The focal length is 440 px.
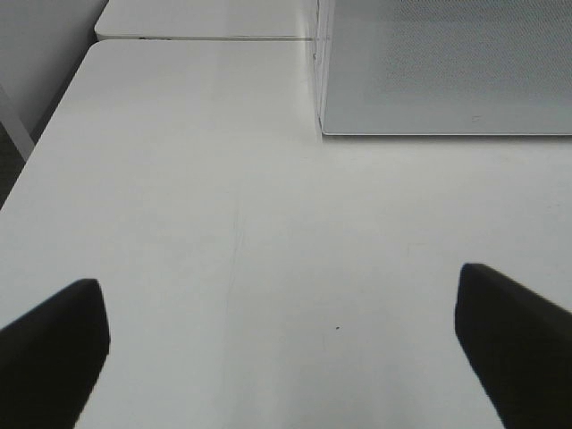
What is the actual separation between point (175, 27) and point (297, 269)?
0.494 metres

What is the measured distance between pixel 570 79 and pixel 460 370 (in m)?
0.314

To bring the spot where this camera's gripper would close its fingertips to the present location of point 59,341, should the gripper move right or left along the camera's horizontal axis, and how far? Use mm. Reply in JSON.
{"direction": "left", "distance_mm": 49}

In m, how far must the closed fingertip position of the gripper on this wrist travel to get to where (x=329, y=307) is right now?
0.275

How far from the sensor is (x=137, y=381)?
34.5cm

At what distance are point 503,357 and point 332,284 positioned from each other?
0.991 feet

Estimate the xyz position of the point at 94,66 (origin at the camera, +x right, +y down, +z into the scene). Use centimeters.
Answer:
(-27.6, -18.6, 64.5)

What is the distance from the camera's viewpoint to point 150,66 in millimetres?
643

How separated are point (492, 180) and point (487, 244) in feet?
0.289

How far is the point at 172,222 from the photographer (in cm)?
45.1

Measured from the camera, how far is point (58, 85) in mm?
644

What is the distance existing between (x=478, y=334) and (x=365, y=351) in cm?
26.4

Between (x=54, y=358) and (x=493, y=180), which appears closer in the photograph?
(x=54, y=358)

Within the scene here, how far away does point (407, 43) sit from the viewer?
1.393 ft

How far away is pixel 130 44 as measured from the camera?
68.5 cm

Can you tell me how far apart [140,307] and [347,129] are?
11.30 inches

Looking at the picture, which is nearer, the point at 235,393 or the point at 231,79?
the point at 235,393

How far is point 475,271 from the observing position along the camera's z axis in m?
0.112

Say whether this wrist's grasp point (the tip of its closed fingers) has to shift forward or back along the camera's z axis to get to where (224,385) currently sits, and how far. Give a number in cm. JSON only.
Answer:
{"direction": "forward", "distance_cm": 22.1}

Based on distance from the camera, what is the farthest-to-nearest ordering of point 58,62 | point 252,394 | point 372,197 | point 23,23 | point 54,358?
1. point 58,62
2. point 23,23
3. point 372,197
4. point 252,394
5. point 54,358

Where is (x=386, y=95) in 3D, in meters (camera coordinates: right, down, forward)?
(0.109, -0.106, 0.470)

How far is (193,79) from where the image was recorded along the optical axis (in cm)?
61.9

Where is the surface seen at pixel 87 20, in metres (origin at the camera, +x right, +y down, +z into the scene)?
(-0.313, -0.278, 0.707)

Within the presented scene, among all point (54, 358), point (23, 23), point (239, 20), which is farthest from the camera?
point (239, 20)

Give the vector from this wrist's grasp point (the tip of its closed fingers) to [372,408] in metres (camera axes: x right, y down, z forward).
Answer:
(0.065, 0.127, 0.209)

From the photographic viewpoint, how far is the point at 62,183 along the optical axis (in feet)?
1.610

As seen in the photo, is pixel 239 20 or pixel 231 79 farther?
pixel 239 20
